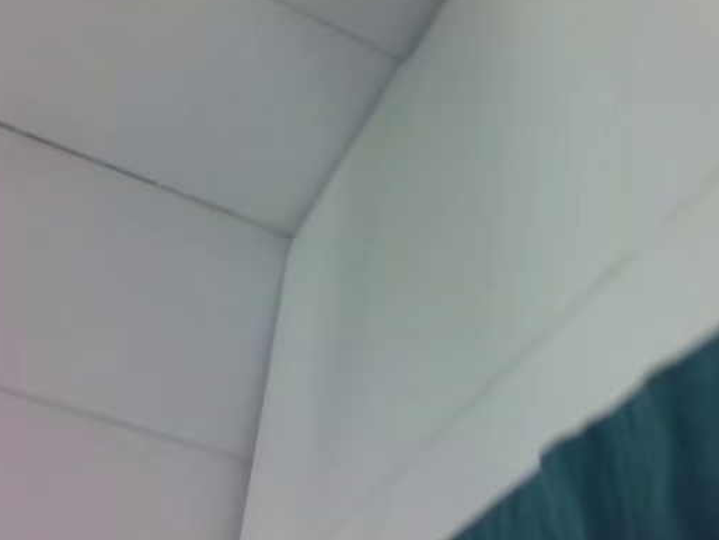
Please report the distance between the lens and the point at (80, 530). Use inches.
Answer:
around 39.5 in
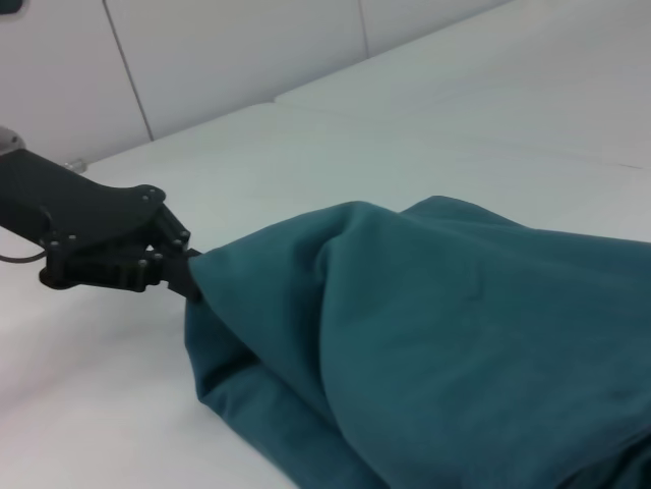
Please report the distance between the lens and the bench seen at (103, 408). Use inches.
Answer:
around 13.9 in
